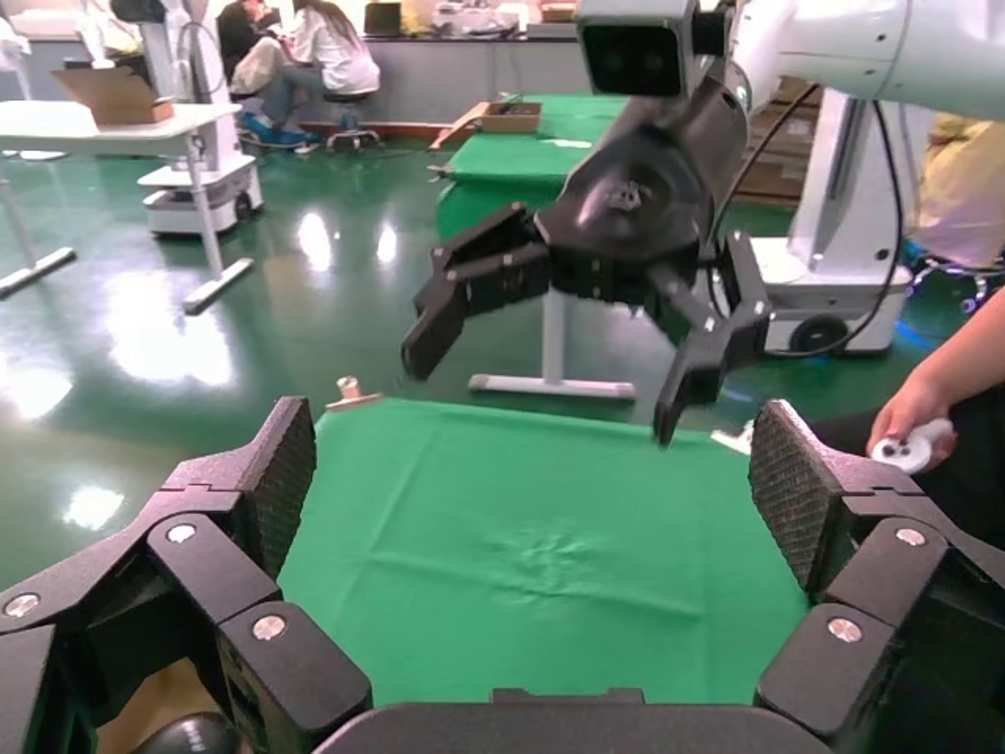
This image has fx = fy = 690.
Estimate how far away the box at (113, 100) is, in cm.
260.0
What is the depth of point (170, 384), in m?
2.36
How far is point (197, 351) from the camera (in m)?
2.55
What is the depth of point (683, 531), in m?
0.73
